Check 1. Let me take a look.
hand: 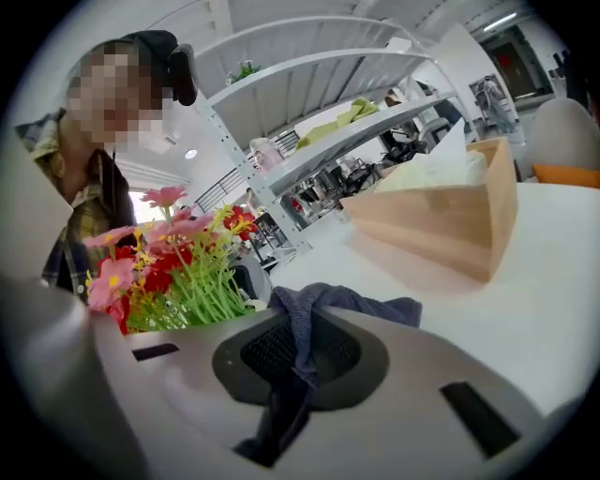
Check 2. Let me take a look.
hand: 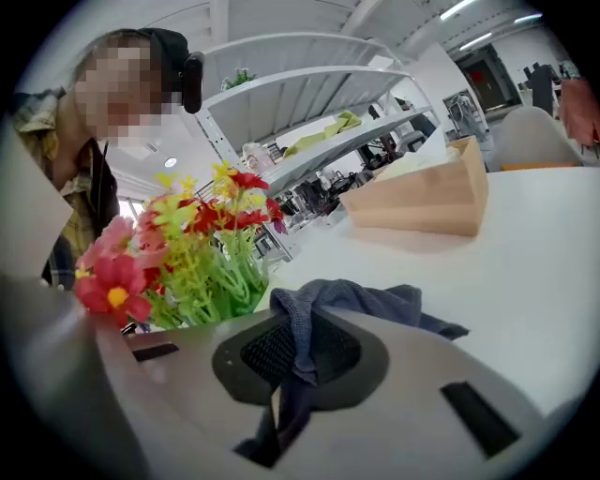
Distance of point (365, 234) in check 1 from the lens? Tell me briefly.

The scene depth at point (365, 234) in check 1 is 10.2 inches.

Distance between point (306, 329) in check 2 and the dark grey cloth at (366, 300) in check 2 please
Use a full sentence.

The 3D distance between point (306, 329) in check 2 and the dark grey cloth at (366, 300) in check 2 comes to 2.2 inches.

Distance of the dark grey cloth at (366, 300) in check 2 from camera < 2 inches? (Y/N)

N

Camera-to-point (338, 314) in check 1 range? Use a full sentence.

From where the picture was taken, point (338, 314) in check 1 is about 3.2 inches away.

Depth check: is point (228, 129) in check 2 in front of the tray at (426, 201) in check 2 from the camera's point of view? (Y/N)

N

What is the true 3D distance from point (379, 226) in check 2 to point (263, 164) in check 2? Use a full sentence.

Between point (379, 226) in check 2 and point (263, 164) in check 2, the distance is 19.0 inches.

